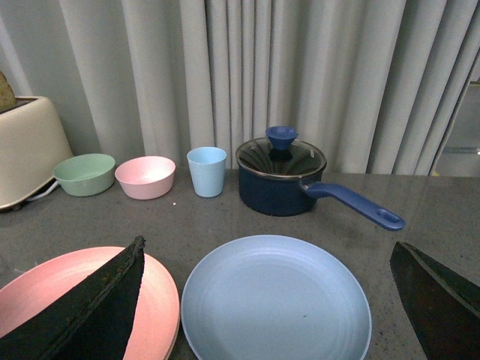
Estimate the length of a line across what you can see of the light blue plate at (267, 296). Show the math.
True size ≈ 21.9 cm
Opposite edges: (182, 297), (365, 297)
Size in pixels = 365 - 182 = 183 px
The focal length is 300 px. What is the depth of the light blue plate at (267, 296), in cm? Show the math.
Distance from the camera = focal length · true size / size in pixels = 300 · 21.9 / 183 = 35.9 cm
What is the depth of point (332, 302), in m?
0.377
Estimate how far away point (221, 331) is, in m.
0.342
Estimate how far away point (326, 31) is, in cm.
54.9
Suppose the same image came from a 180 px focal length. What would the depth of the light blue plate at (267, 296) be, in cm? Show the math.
Distance from the camera = focal length · true size / size in pixels = 180 · 21.9 / 183 = 21.5 cm
